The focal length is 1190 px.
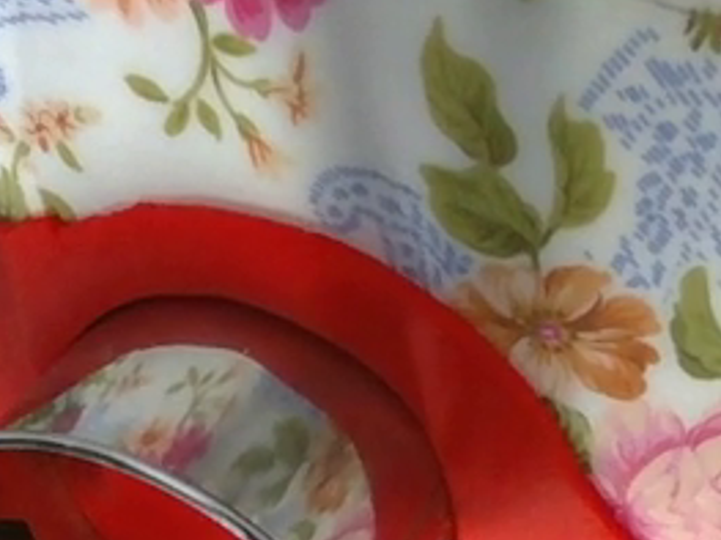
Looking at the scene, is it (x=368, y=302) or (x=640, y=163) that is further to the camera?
(x=368, y=302)

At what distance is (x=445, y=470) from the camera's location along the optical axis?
155 mm

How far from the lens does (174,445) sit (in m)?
0.137

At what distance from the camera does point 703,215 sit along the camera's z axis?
127 mm

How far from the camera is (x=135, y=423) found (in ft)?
0.460

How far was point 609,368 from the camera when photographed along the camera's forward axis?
14.1cm

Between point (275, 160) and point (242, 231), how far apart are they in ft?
0.036

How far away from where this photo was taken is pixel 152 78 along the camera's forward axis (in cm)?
14.5

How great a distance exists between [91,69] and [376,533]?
0.066 metres

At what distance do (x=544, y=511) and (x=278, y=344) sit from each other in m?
0.041

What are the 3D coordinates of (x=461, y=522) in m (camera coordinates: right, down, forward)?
(0.014, 0.034, 0.158)

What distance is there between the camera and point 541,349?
14.3 cm

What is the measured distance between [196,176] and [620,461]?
0.210ft

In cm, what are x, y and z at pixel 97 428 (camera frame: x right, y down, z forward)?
(-3.1, 1.9, 14.1)

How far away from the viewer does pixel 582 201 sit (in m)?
0.132

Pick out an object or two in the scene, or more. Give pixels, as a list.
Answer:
- ring cutter (113,459)
